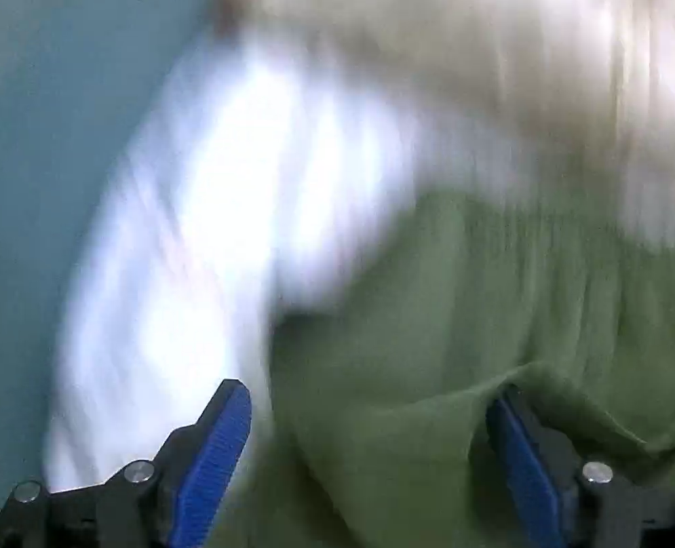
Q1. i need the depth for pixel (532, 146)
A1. 29.3 cm

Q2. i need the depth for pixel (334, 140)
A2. 26.0 cm

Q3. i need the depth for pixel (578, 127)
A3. 26.0 cm

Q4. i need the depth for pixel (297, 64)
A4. 29.3 cm

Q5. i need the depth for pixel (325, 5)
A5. 25.9 cm

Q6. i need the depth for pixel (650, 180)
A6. 27.8 cm

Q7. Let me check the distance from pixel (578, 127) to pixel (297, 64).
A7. 21.9 cm

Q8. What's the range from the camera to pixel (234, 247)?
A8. 20.7 cm

